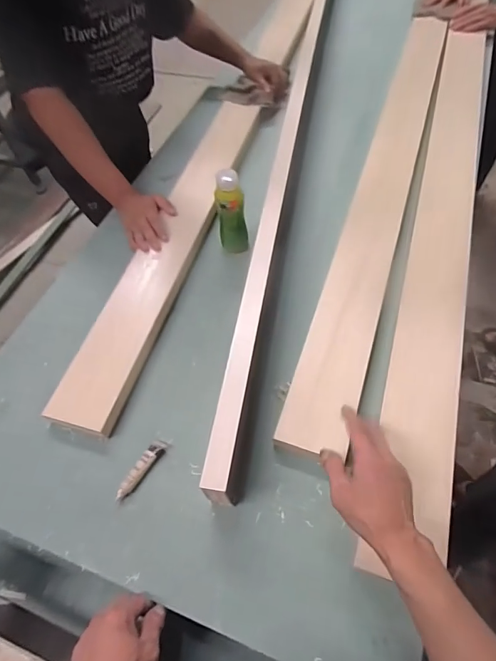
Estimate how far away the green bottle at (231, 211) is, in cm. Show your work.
Edges: (226, 169), (235, 254)
Real size ≈ 17.0 cm
Size in pixels = √((235 − 226)² + (254 − 169)²) = 85 px
Focal length ≈ 400 px
Depth = focal length × real size ÷ size in pixels = 400 × 17.0 ÷ 85 = 80.0 cm
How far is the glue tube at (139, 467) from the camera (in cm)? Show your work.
Edges: (164, 441), (116, 500)
Real size ≈ 11.6 cm
Size in pixels = √((164 − 116)² + (500 − 441)²) = 76 px
Depth = focal length × real size ÷ size in pixels = 400 × 11.6 ÷ 76 = 61.1 cm
